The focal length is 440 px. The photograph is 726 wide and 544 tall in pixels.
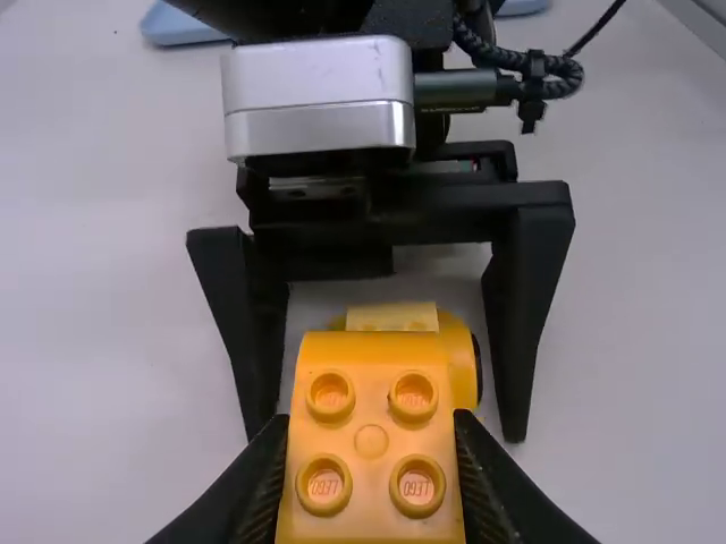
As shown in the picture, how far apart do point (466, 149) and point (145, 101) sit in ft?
0.96

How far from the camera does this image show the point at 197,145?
0.30 metres

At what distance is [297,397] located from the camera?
0.09 metres

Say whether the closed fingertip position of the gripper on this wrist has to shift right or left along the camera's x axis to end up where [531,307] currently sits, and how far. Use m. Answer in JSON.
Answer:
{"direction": "right", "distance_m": 0.052}

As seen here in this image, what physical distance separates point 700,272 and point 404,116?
0.19 m

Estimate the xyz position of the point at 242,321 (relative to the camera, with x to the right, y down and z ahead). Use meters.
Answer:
(-0.044, 0.015, 0.151)

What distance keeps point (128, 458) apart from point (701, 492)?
20.5 centimetres

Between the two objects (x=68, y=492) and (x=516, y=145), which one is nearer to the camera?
(x=68, y=492)

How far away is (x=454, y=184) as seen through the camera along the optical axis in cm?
15.1

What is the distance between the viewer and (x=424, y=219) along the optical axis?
15.4 centimetres

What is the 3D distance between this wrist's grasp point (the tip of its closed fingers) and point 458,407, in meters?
0.05

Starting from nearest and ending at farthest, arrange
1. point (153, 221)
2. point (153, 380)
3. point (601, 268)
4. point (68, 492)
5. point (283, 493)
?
point (283, 493) → point (68, 492) → point (153, 380) → point (601, 268) → point (153, 221)

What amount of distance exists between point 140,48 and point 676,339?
470 millimetres

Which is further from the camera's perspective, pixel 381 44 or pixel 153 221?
pixel 153 221

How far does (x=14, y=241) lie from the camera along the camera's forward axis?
250 mm

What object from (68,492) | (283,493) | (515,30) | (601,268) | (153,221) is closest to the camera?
(283,493)

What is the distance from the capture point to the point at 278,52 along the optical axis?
9.2cm

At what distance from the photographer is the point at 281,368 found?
18.4 centimetres

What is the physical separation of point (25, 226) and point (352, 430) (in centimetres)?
27.1

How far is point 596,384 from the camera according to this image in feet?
0.57

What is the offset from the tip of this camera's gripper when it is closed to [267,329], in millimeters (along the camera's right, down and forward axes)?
(-40, -15, 72)

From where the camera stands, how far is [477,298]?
204mm

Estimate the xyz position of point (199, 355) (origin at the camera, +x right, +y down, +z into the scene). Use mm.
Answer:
(-76, 35, 194)

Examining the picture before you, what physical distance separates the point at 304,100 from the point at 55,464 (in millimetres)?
171

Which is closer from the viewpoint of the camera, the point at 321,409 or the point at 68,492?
the point at 321,409

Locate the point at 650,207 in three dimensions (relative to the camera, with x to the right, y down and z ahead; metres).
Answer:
(0.147, -0.036, 0.232)

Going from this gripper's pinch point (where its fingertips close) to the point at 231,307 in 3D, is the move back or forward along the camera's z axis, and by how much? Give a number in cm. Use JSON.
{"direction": "forward", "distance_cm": 5.5}
